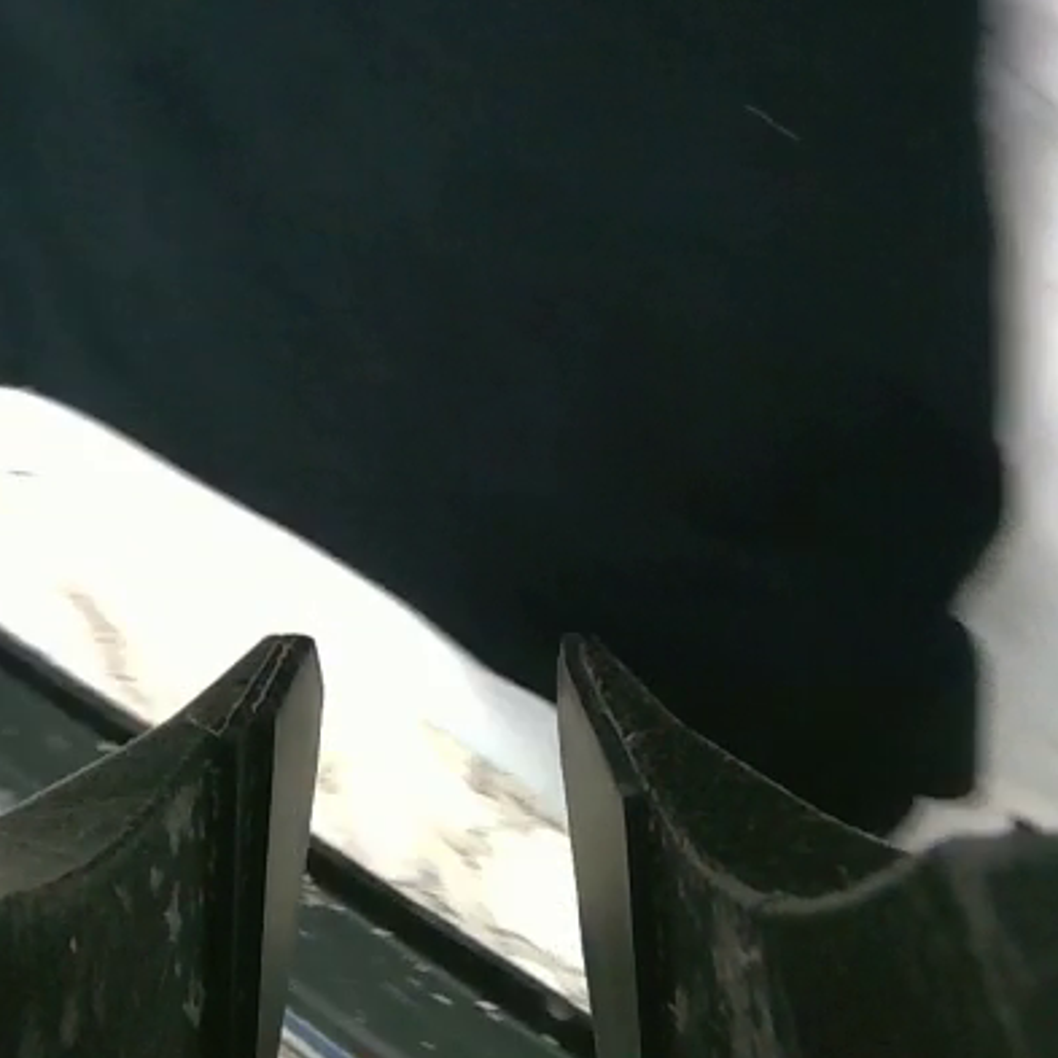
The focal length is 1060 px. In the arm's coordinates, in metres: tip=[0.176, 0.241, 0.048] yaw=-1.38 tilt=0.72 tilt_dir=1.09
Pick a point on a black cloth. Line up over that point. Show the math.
Black cloth: at (510, 219)
Where the gripper would land: (548, 575)
Offset right in the image ~ -0.004 m
Offset up in the image ~ 0.057 m
Image right, in the arm's axes = (cos(yaw), sin(yaw)) = (cos(-1.38), sin(-1.38)) = (0.190, -0.982)
Image up, in the arm's axes = (-sin(yaw), cos(yaw)) = (0.982, 0.190)
Move = offset right * image right + offset up * image up = -0.004 * (0.190, -0.982) + 0.057 * (0.982, 0.190) = (0.055, 0.015) m
Target = tip + move = (0.176, 0.241) + (0.055, 0.015) = (0.231, 0.256) m
Length of the move = sqrt(0.055**2 + 0.015**2) = 0.057 m
Lined up before the move (within 0.02 m)? 0.057 >= 0.02, so no
